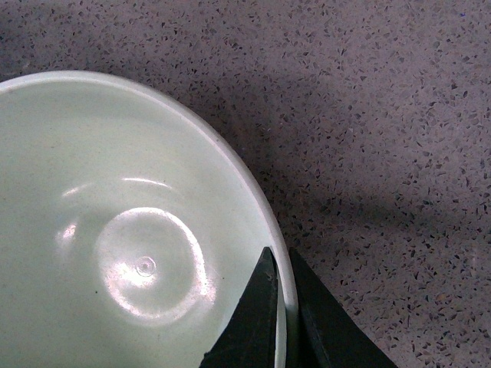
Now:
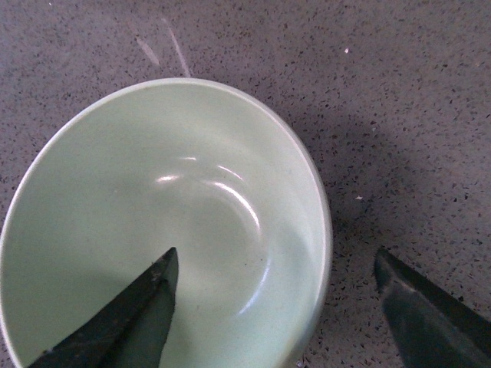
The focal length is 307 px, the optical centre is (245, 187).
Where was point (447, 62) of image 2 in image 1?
out of view
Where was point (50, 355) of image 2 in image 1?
on the gripper
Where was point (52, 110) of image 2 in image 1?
out of view
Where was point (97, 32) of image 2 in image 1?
out of view
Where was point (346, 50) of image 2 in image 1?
out of view
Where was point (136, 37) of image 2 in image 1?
out of view
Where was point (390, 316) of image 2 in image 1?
on the gripper
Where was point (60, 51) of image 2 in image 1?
out of view
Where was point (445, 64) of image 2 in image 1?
out of view
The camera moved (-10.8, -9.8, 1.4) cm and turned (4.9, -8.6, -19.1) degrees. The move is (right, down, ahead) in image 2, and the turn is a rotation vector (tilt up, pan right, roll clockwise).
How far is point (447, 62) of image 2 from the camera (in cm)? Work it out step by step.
Same point in image 1: out of view, so can't triangulate
Depth by eye ≈ 17.6 cm
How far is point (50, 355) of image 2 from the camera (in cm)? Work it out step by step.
Same point in image 1: it moves with the camera, so can't triangulate
Depth by eye ≈ 5.8 cm
